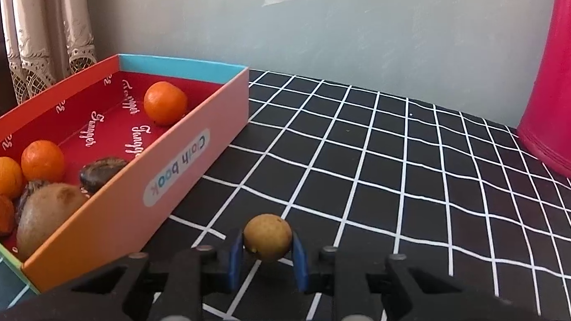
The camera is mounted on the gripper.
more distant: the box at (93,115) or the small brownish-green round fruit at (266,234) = the box
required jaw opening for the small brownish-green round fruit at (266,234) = 0.9 inches
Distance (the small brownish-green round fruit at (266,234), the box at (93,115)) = 10.6 inches
